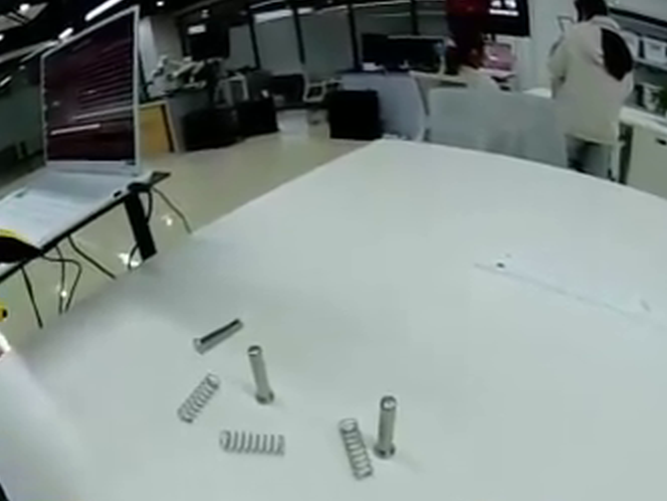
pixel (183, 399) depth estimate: 0.36 m
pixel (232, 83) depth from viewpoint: 5.04 m
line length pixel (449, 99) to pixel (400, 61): 4.22 m
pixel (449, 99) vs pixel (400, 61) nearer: pixel (449, 99)
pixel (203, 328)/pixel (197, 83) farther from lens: pixel (197, 83)
